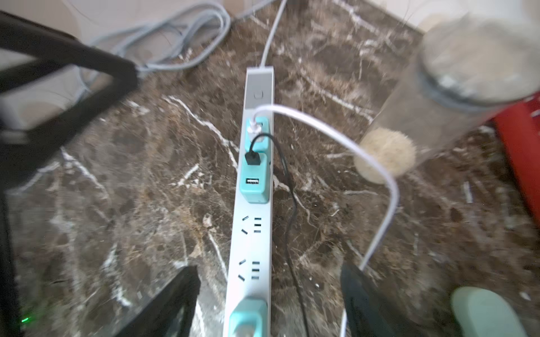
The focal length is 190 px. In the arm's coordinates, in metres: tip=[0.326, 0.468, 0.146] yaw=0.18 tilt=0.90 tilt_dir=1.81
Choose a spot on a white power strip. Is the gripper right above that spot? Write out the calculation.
White power strip: pixel (251, 233)
Where the gripper would land: (279, 266)
Error right in the picture ≈ -0.029 m
Error up in the picture ≈ 0.031 m
Picture right, in the arm's axes = (cos(yaw), sin(yaw)) = (cos(0.18), sin(0.18)) = (0.984, 0.179)
Picture up, in the arm's axes = (-sin(yaw), cos(yaw)) = (-0.179, 0.984)
Move = error right × picture right + error up × picture up = -0.029 × (0.984, 0.179) + 0.031 × (-0.179, 0.984) = (-0.034, 0.025) m
Goal = tip + move = (0.326, 0.468) + (-0.034, 0.025) = (0.292, 0.493) m
Length of the move = √((-0.034)² + 0.025²) = 0.042 m
Lined up (within 0.02 m)? 0.042 ≥ 0.02, so no
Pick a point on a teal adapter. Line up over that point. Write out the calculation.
Teal adapter: pixel (253, 180)
Where the gripper would land: (279, 266)
Error right in the picture ≈ -0.021 m
Error up in the picture ≈ 0.070 m
Picture right, in the arm's axes = (cos(yaw), sin(yaw)) = (cos(0.18), sin(0.18)) = (0.984, 0.179)
Picture up, in the arm's axes = (-sin(yaw), cos(yaw)) = (-0.179, 0.984)
Move = error right × picture right + error up × picture up = -0.021 × (0.984, 0.179) + 0.070 × (-0.179, 0.984) = (-0.033, 0.065) m
Goal = tip + move = (0.326, 0.468) + (-0.033, 0.065) = (0.293, 0.533) m
Length of the move = √((-0.033)² + 0.065²) = 0.073 m
Already lined up (within 0.02 m)? 0.073 ≥ 0.02, so no
